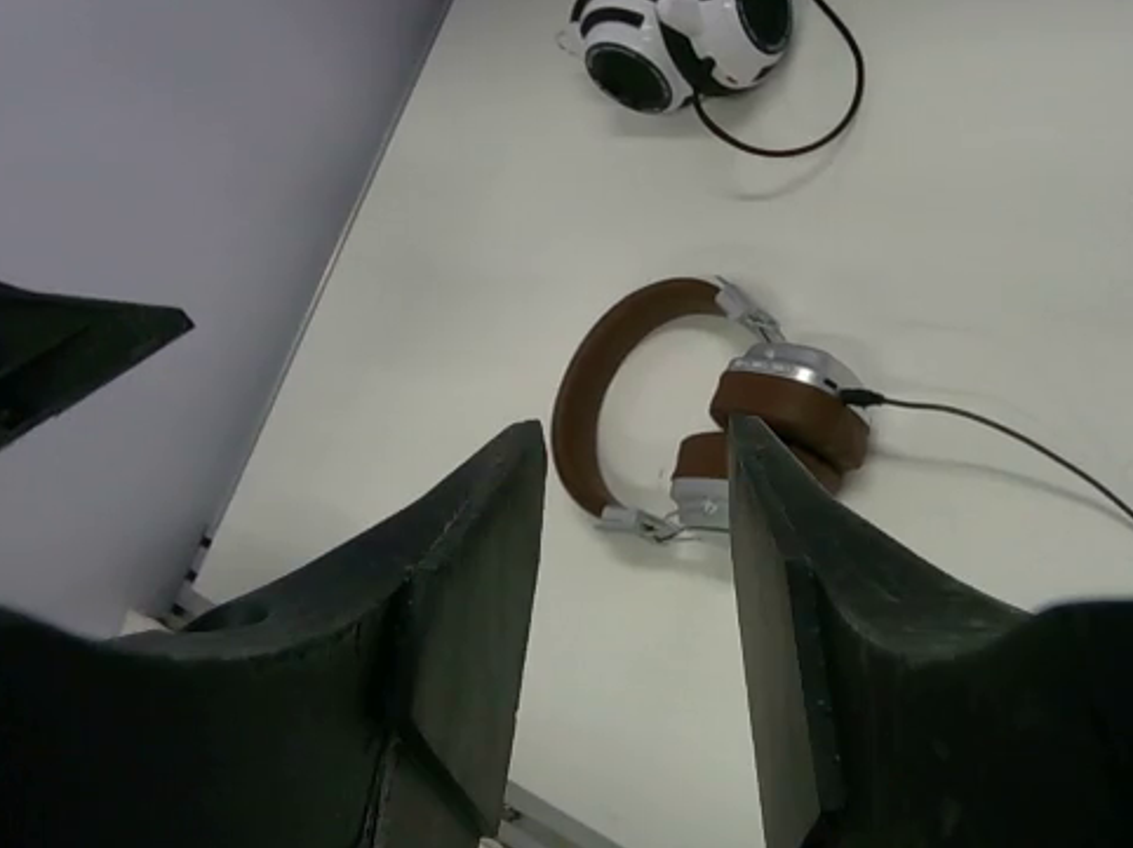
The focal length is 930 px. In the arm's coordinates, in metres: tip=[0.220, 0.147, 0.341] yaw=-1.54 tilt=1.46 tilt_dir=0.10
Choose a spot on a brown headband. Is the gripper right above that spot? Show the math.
Brown headband: pixel (675, 299)
Going straight down, the gripper lands at: (1095, 712)
Error right in the image ~ -0.177 m
Error up in the image ~ 0.251 m
Image right, in the arm's axes = (cos(yaw), sin(yaw)) = (cos(-1.54), sin(-1.54)) = (0.031, -1.000)
Image up, in the arm's axes = (-sin(yaw), cos(yaw)) = (1.000, 0.031)
Move = error right * image right + error up * image up = -0.177 * (0.031, -1.000) + 0.251 * (1.000, 0.031) = (0.246, 0.185) m
Target = tip + move = (0.220, 0.147) + (0.246, 0.185) = (0.466, 0.332) m
Distance to move = sqrt(0.246**2 + 0.185**2) = 0.308 m
Lined up (within 0.02 m)? 0.308 >= 0.02, so no
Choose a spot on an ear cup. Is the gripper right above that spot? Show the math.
Ear cup: pixel (812, 419)
Going straight down, the gripper lands at: (1095, 712)
Error right in the image ~ -0.081 m
Error up in the image ~ 0.130 m
Image right, in the arm's axes = (cos(yaw), sin(yaw)) = (cos(-1.54), sin(-1.54)) = (0.031, -1.000)
Image up, in the arm's axes = (-sin(yaw), cos(yaw)) = (1.000, 0.031)
Move = error right * image right + error up * image up = -0.081 * (0.031, -1.000) + 0.130 * (1.000, 0.031) = (0.127, 0.085) m
Target = tip + move = (0.220, 0.147) + (0.127, 0.085) = (0.347, 0.232) m
Distance to move = sqrt(0.127**2 + 0.085**2) = 0.153 m
Lined up (within 0.02 m)? 0.153 >= 0.02, so no
